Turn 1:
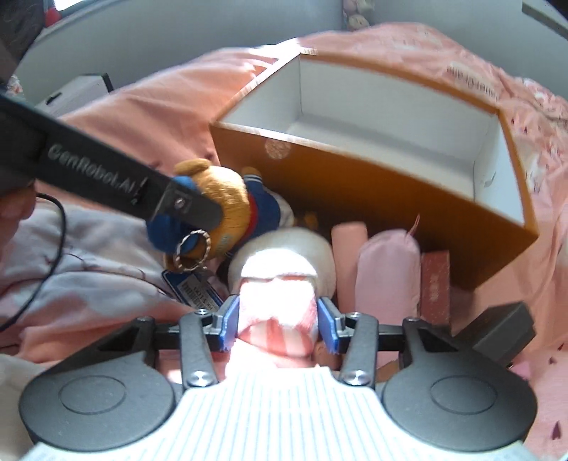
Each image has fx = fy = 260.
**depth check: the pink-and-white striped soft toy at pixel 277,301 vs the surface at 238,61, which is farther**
the surface at 238,61

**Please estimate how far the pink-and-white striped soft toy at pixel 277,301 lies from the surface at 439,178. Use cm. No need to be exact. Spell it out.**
thirty-one centimetres

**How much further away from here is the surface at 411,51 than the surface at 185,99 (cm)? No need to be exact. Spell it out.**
thirty centimetres

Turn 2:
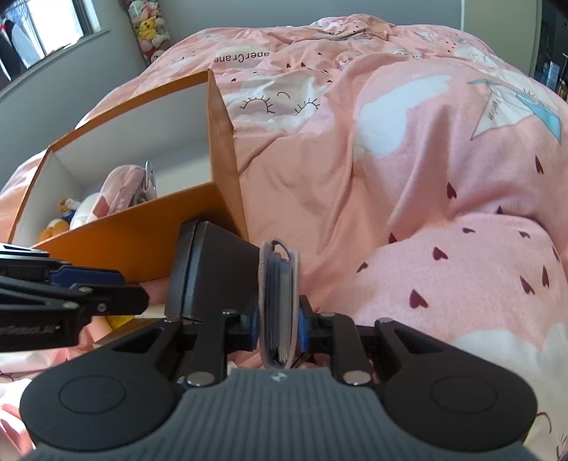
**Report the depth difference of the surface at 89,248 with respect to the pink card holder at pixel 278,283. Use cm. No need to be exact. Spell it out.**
eight centimetres

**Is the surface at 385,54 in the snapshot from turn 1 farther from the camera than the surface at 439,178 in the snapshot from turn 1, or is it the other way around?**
the surface at 385,54 in the snapshot from turn 1

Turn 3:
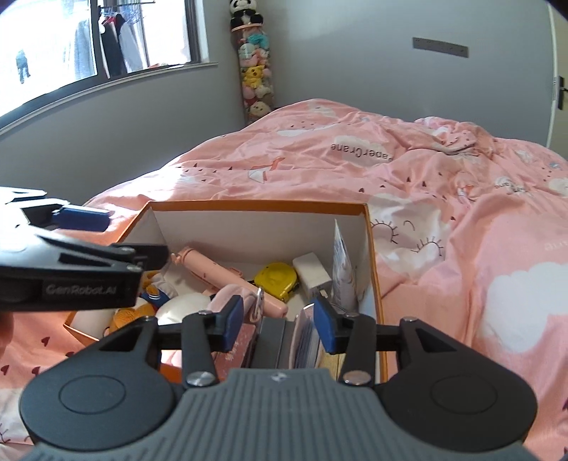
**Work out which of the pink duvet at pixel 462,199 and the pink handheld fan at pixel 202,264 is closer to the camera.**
the pink handheld fan

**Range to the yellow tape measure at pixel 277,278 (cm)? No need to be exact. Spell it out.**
thirty-five centimetres

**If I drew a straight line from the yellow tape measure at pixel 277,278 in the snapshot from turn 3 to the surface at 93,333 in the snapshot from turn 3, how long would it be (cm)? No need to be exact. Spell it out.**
twenty-five centimetres

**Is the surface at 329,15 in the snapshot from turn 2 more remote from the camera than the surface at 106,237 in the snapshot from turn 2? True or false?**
true

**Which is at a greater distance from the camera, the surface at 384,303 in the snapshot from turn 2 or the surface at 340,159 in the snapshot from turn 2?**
the surface at 340,159 in the snapshot from turn 2

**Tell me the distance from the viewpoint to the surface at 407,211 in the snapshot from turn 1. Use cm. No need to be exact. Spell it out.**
nineteen centimetres

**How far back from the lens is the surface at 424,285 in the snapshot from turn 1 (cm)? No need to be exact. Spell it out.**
eighteen centimetres

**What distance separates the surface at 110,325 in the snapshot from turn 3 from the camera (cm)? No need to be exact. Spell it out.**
twenty-six centimetres

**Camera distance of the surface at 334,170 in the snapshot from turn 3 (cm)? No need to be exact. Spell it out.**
sixty-four centimetres

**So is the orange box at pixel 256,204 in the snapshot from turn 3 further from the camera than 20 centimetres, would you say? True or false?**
true

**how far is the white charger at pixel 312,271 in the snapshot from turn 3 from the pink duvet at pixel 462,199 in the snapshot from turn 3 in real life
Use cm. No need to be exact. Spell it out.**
forty centimetres

